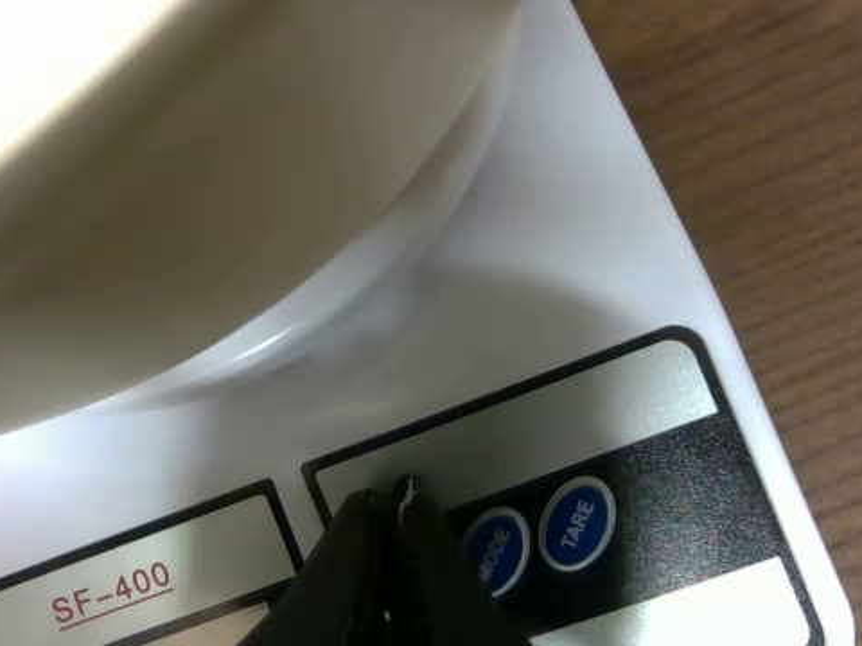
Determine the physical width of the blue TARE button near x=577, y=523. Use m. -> Approximately 0.011 m.
